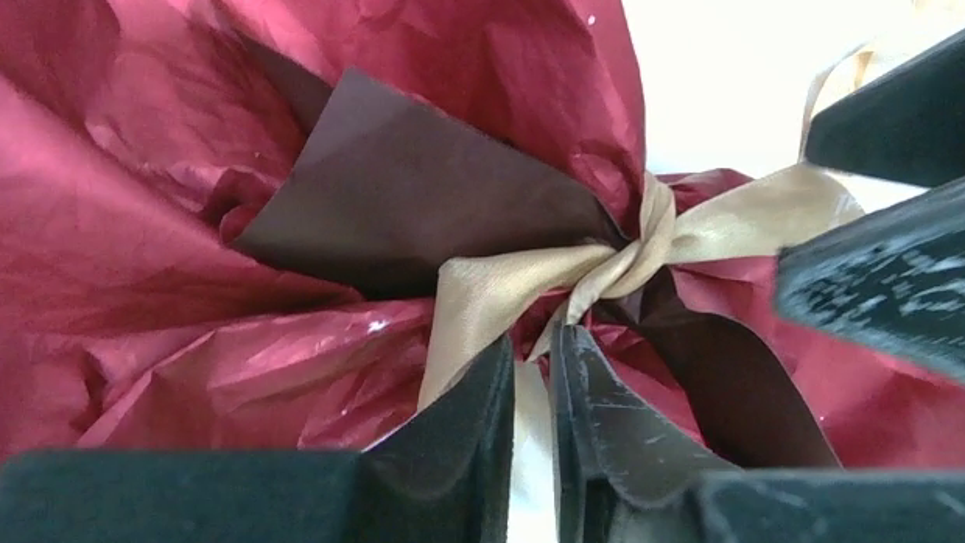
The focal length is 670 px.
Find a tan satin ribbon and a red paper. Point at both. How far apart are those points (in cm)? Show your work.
Tan satin ribbon: at (793, 204), depth ≈ 15.8 cm
Red paper: at (147, 302), depth ≈ 13.7 cm
Offset across the image ≈ 14.2 cm
Depth offset = 15.8 - 13.7 = 2.1 cm
Distance = √(offset across the image² + depth offset²) = √(14.2² + 2.1²) = 14.4 cm
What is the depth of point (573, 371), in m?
0.119
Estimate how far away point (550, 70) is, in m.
0.144
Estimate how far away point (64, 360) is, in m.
0.131
